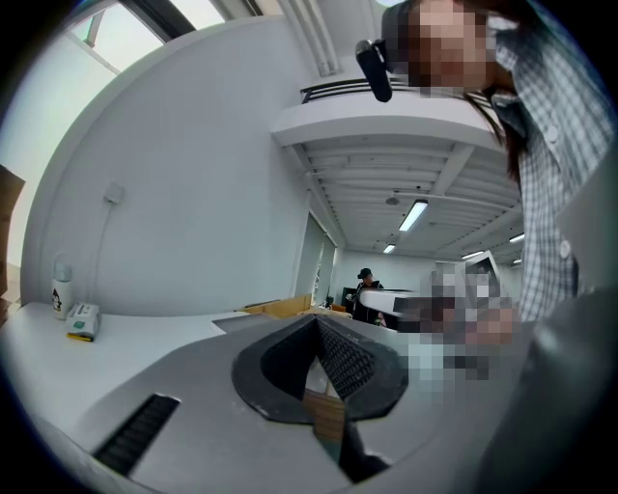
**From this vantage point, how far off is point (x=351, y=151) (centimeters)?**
Around 162.7 cm.

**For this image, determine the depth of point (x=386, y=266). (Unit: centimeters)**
522.1 cm, roughly.

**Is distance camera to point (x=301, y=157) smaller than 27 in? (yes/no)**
no

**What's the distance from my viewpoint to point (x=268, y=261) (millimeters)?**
Estimated at 1505 mm.

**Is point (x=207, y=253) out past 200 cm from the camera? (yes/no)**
no

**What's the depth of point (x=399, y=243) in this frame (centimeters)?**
Maybe 457.0 cm.

